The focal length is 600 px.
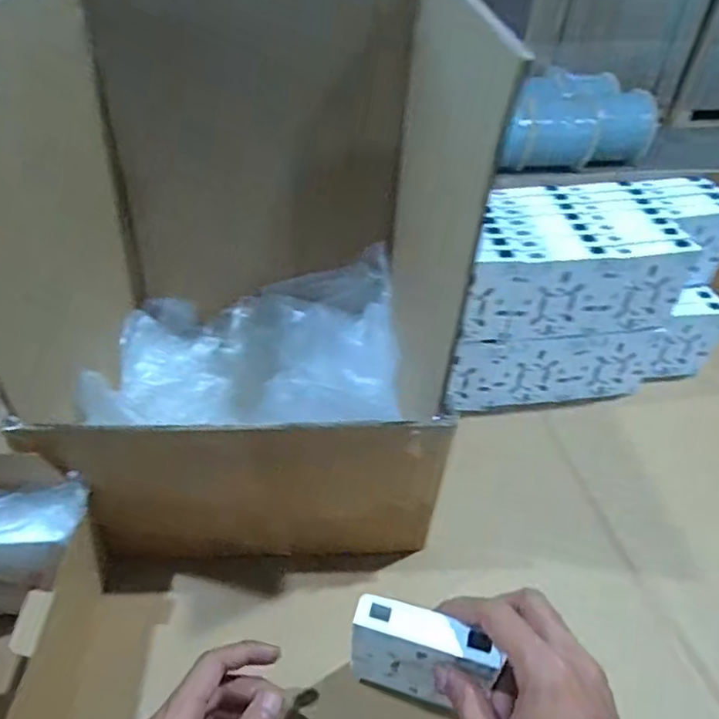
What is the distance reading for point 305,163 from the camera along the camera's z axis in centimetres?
59.4

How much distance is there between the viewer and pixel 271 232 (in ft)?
2.06

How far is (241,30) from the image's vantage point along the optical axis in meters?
0.50

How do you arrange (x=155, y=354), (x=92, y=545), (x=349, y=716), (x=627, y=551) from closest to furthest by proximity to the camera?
(x=349, y=716) → (x=92, y=545) → (x=627, y=551) → (x=155, y=354)

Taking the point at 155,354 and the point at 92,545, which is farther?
the point at 155,354

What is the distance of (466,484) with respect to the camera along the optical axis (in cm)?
53.9

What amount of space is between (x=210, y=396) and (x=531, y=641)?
0.37 m

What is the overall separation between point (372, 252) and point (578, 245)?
7.82 inches

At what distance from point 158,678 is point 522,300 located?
0.44 m

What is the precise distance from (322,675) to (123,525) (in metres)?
0.18

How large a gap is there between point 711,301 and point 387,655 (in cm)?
53.5

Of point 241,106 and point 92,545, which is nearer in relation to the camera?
point 92,545

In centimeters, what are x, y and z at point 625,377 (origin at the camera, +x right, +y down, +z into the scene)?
(28.3, 2.1, 67.2)

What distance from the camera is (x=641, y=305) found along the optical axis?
613 millimetres

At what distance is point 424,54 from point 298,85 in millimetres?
111

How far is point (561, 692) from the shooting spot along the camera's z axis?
0.29 m

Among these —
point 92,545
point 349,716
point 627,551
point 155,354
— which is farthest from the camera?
point 155,354

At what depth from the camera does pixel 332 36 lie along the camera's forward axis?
52.6cm

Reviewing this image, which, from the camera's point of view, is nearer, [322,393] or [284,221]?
[322,393]

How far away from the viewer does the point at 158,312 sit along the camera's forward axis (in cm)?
65.1

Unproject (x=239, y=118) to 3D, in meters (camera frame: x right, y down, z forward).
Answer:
(-0.111, -0.219, 0.557)

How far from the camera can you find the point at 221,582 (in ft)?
1.54

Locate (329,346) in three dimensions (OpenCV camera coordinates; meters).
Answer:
(-0.032, -0.013, 0.627)
